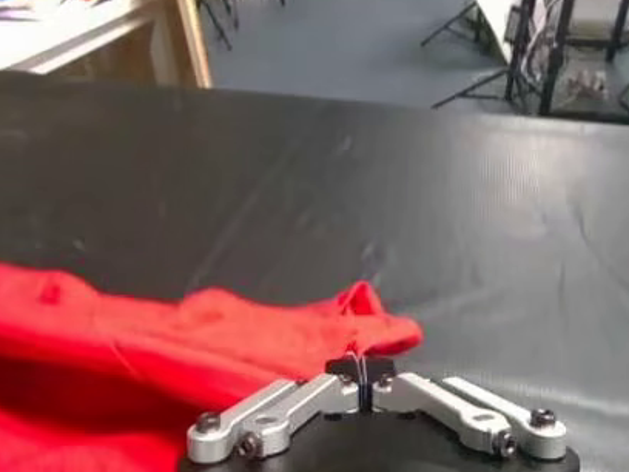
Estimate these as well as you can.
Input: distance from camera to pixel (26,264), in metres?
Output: 0.39
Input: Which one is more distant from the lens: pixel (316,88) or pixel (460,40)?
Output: pixel (460,40)
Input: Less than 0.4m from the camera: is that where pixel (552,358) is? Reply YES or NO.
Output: YES
